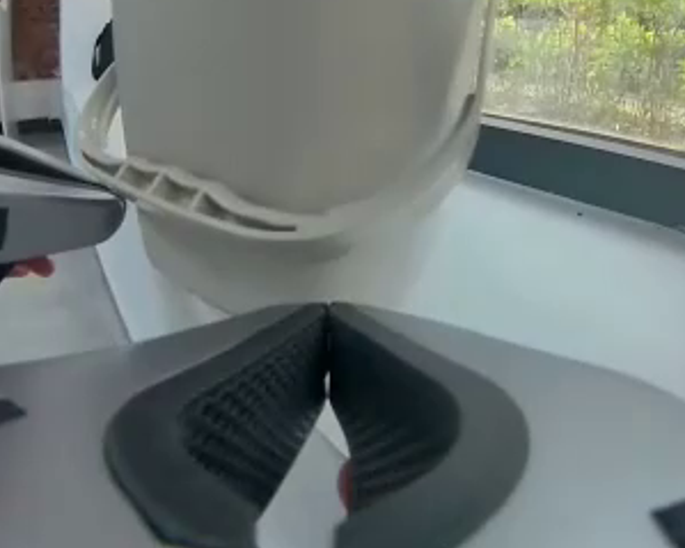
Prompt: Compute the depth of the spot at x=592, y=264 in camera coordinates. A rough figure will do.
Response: ~9 in.

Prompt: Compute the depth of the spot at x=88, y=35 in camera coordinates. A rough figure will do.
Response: ~34 in.

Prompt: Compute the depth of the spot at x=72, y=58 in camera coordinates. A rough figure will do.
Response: ~35 in.

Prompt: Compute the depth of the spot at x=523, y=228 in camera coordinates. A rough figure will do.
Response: ~10 in.

